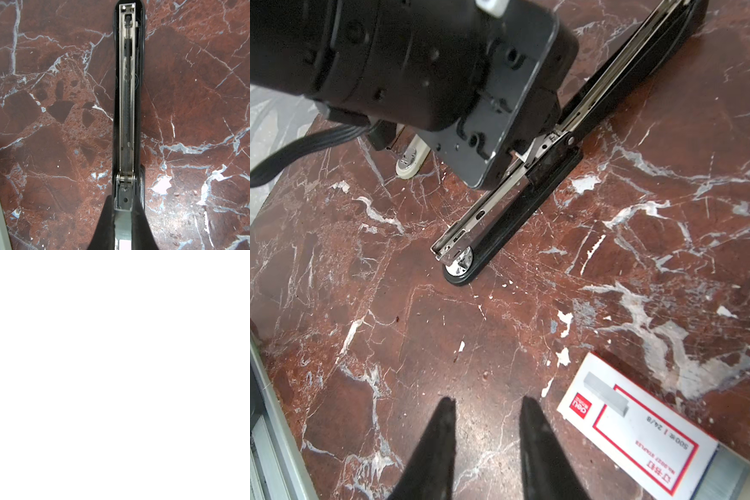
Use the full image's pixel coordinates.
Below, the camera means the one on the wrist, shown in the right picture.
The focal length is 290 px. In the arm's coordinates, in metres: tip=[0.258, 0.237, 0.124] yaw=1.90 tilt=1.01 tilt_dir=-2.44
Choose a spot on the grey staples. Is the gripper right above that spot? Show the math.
Grey staples: at (725, 471)
Where the gripper would land: (566, 400)
Offset right in the picture: about 0.071 m
Offset up in the picture: about -0.027 m
Picture right, in the arm's axes = (cos(yaw), sin(yaw)) = (cos(1.90), sin(1.90)) = (-0.323, 0.946)
Picture up, in the arm's axes = (-sin(yaw), cos(yaw)) = (-0.946, -0.323)
Move = offset right * picture right + offset up * picture up = 0.071 * (-0.323, 0.946) + (-0.027) * (-0.946, -0.323) = (0.003, 0.076) m
New position = tip + move = (0.258, 0.237) + (0.003, 0.076) = (0.261, 0.313) m
Length of the move = sqrt(0.003^2 + 0.076^2) = 0.076 m
Lined up (within 0.02 m)? 0.076 >= 0.02, so no
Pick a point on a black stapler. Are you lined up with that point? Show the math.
Black stapler: at (511, 210)
Where the gripper would land: (566, 400)
Offset right in the picture: about -0.031 m
Offset up in the picture: about 0.137 m
Picture right, in the arm's axes = (cos(yaw), sin(yaw)) = (cos(1.90), sin(1.90)) = (-0.323, 0.946)
Picture up, in the arm's axes = (-sin(yaw), cos(yaw)) = (-0.946, -0.323)
Move = offset right * picture right + offset up * picture up = -0.031 * (-0.323, 0.946) + 0.137 * (-0.946, -0.323) = (-0.120, -0.074) m
New position = tip + move = (0.258, 0.237) + (-0.120, -0.074) = (0.138, 0.163) m
Length of the move = sqrt((-0.120)^2 + (-0.074)^2) = 0.141 m
Lined up (within 0.02 m)? 0.141 >= 0.02, so no
